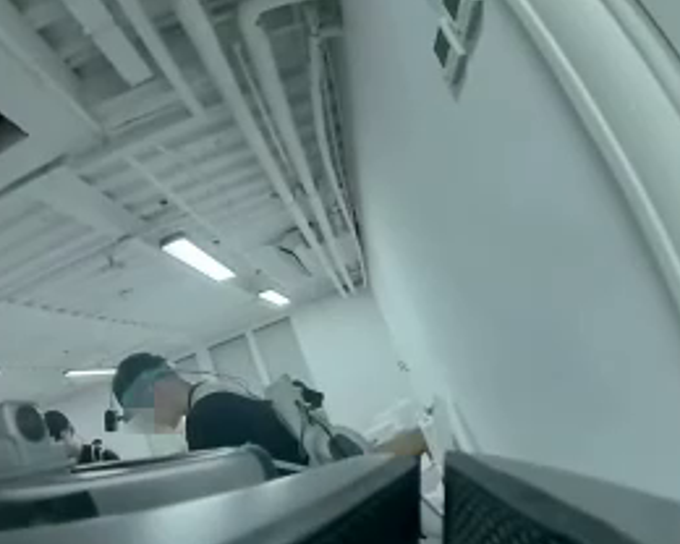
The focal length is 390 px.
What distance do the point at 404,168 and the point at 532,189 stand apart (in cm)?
76.4

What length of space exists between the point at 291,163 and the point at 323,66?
76.2cm

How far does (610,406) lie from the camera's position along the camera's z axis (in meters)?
0.498

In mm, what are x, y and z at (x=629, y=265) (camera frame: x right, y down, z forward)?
(317, -6, 362)

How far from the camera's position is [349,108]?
1817 millimetres

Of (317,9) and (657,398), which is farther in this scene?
(317,9)

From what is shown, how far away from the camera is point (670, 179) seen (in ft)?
0.822

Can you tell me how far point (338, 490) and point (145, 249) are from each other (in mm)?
2998

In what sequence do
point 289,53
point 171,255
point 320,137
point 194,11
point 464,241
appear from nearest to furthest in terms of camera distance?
point 464,241 < point 194,11 < point 289,53 < point 320,137 < point 171,255

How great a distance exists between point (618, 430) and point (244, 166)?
242.0 cm

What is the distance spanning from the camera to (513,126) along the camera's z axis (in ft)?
1.652

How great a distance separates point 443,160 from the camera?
85.7 centimetres

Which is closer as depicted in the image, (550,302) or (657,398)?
(657,398)

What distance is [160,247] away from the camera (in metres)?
2.666

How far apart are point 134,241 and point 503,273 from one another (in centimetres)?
255.2

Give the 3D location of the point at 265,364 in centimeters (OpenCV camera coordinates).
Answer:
(-73.8, 89.9, 387.2)

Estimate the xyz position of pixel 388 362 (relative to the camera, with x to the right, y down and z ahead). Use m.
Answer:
(0.448, 0.871, 3.739)

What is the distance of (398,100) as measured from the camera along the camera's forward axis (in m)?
1.007

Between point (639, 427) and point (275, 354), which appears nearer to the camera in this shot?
point (639, 427)

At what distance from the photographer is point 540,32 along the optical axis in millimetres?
326

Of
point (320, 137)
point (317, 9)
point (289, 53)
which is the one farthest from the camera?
point (320, 137)

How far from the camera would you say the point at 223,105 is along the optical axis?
1894mm

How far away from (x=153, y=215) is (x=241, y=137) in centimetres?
95.1
